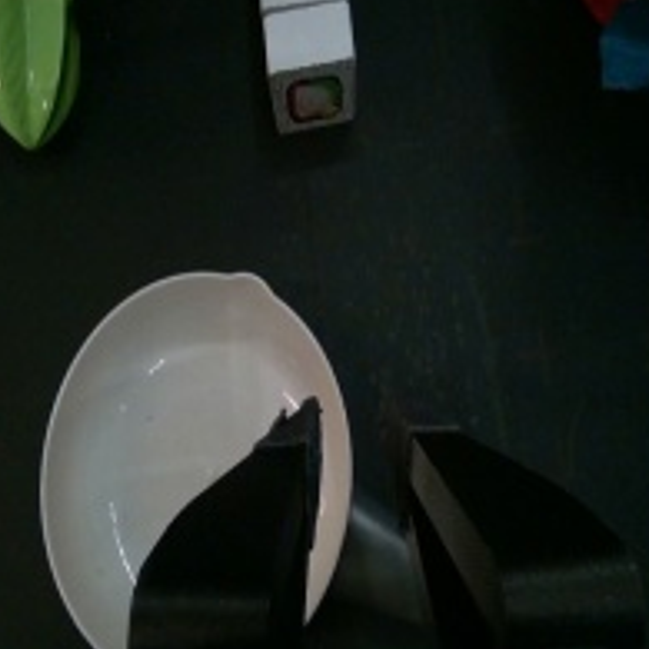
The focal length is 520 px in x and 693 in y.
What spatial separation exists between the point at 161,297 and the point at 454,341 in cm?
12.8

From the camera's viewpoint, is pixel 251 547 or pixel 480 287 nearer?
pixel 251 547

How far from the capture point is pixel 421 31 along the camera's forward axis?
27.0cm

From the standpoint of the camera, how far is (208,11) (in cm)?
28.0

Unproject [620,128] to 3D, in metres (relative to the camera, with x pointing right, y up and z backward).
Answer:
(0.142, 0.071, -0.253)

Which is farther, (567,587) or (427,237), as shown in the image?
(427,237)

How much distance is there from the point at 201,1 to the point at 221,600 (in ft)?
0.881

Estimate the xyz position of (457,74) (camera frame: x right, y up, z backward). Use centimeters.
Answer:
(6.6, 9.3, -26.4)

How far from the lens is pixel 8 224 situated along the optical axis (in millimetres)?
259

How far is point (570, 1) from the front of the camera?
0.269m

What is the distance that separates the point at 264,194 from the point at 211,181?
27 mm

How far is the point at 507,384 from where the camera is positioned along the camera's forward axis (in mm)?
228

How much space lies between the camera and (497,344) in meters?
0.232

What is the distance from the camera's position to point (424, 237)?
245 millimetres

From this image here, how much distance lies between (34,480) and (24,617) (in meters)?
0.043

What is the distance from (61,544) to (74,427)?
3.5 cm

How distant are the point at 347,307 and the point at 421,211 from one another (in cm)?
5.0

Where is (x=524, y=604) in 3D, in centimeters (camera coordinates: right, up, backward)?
(2.7, -2.8, -6.9)

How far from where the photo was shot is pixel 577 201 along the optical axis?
0.245 m

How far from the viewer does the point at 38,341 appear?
0.801 feet

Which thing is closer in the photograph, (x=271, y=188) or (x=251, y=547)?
(x=251, y=547)
